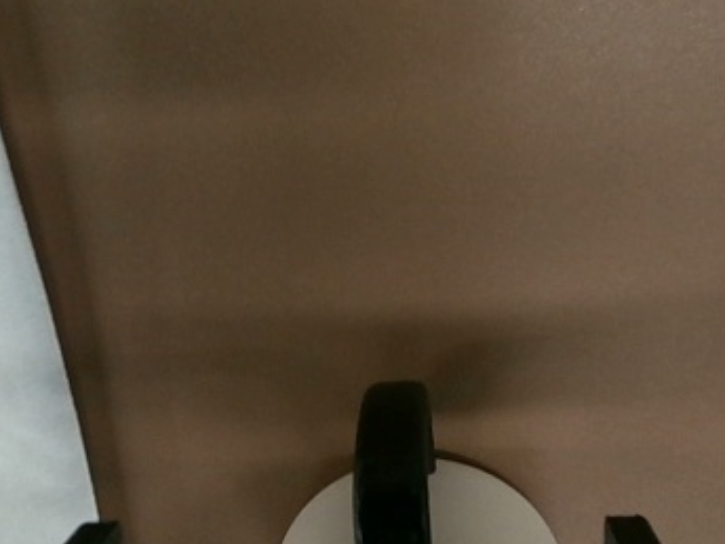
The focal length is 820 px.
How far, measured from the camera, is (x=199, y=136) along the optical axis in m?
0.219

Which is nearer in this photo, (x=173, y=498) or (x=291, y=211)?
(x=291, y=211)

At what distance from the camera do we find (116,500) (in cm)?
25.7

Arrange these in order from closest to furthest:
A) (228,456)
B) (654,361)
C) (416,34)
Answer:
(416,34) → (654,361) → (228,456)

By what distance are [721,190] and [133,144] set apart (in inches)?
6.21

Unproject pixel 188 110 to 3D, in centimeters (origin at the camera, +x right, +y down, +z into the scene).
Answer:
(-4.6, -4.3, 21.7)

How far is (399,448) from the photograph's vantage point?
0.596 feet

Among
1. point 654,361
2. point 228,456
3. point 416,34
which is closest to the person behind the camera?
point 416,34

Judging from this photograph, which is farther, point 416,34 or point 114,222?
point 114,222

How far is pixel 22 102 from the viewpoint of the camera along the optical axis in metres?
0.220

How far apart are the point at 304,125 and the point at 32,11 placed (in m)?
0.075

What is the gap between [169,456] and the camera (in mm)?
251

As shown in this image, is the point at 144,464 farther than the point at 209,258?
Yes

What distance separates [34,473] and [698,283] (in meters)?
0.203

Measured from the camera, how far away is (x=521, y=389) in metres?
0.234

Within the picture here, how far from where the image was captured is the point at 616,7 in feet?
0.652

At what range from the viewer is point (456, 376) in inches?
9.24

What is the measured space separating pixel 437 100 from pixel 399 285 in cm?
5.2

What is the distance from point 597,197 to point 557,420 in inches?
2.65

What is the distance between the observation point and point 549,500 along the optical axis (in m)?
0.246

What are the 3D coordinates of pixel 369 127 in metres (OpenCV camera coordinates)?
(0.002, -0.038, 0.214)

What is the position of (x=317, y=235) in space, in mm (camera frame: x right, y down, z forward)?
(-12, -10, 225)

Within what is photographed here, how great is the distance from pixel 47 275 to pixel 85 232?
1.8 centimetres
